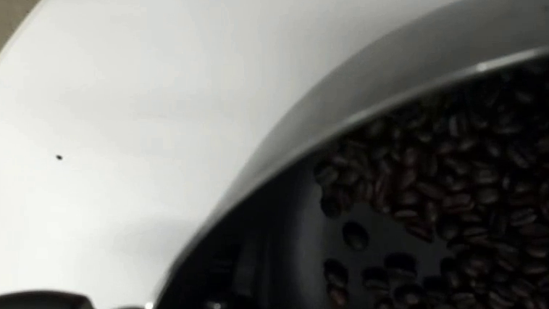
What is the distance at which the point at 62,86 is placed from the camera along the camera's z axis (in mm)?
225

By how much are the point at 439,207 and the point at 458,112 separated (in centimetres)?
3.8

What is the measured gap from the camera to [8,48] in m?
0.225

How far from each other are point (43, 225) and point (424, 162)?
0.182 meters

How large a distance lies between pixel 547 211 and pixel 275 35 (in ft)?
0.382

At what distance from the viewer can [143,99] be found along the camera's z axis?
0.716 ft

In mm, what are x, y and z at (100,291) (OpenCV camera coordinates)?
(-88, 69, 272)

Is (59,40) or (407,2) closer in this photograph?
(407,2)

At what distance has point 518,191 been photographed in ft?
0.613

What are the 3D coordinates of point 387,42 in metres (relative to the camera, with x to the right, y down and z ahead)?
(0.037, -0.036, 0.173)

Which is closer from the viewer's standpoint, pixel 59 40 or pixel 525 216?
pixel 525 216

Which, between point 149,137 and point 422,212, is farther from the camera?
point 149,137

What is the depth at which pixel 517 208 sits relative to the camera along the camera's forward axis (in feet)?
0.621

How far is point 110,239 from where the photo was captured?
10.02 inches

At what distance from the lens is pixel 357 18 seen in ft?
0.600

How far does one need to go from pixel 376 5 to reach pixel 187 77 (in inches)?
3.00

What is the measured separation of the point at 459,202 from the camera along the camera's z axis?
0.195 metres

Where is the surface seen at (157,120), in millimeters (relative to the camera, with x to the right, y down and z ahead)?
(-47, -13, 221)

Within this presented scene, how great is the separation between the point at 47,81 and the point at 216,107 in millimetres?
72

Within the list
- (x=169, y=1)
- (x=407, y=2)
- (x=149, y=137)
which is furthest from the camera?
(x=149, y=137)

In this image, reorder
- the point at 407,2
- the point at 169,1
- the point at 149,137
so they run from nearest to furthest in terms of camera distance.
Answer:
the point at 407,2 < the point at 169,1 < the point at 149,137

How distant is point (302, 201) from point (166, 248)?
0.074 m

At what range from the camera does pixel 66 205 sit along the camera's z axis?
25.2 centimetres
